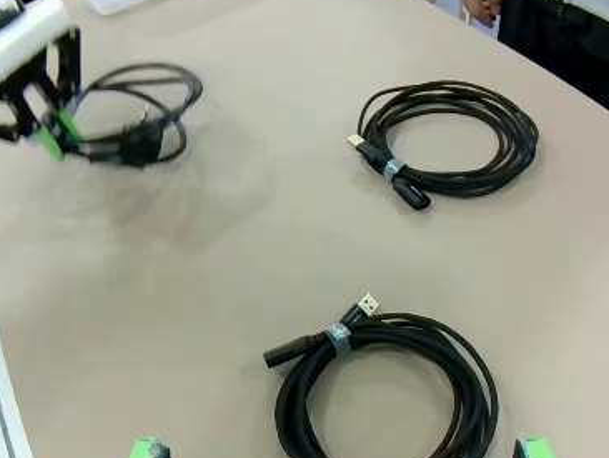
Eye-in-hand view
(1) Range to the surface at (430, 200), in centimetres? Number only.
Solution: 47.5
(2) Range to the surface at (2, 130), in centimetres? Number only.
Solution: 47.0
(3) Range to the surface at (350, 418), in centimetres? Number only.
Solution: 36.4
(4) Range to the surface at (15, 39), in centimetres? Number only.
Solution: 35.4
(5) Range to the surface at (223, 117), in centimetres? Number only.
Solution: 60.6
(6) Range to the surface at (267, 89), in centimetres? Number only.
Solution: 63.2
